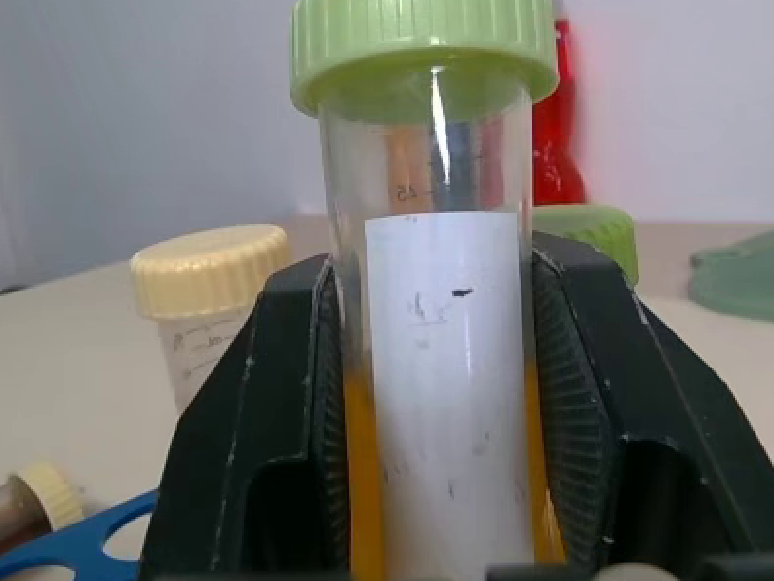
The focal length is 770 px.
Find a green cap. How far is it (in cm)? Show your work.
Pixel: (461, 6)
Edge pixels: (293, 38), (552, 23)
Apparent span = √((552 - 293)² + (38 - 23)²) = 259 px
True span ≈ 2.8 cm
Distance = focal length · true span / apparent span = 770 · 2.8 / 259 = 8.3 cm
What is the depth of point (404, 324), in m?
0.082
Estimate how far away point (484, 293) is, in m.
0.082
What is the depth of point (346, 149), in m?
0.084
